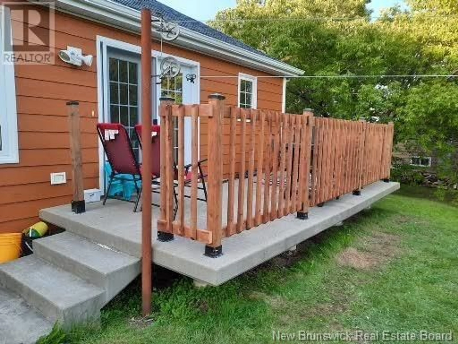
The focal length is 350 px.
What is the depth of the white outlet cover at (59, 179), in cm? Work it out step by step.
Endpoints: (50, 178), (66, 178)
Actual size ~ 17.0 cm
Size in the image = 66 - 50 = 16 px
Depth = focal length * actual size / size in the image = 350 * 17.0 / 16 = 371.9 cm
